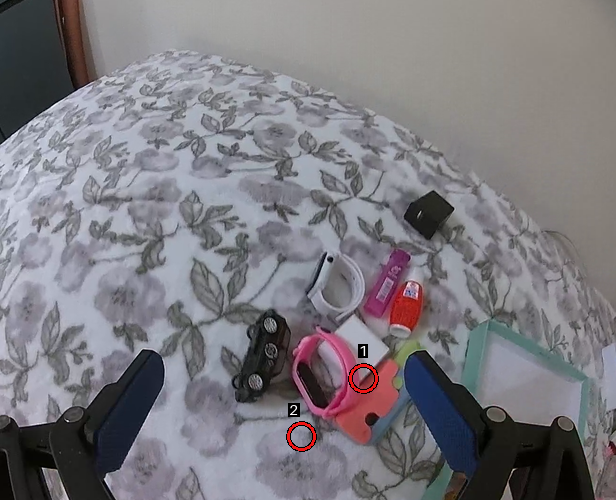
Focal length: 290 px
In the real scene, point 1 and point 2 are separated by 6.9 cm, point to point.
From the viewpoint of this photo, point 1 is 20.8 cm away.
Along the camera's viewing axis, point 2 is 19.7 cm out.
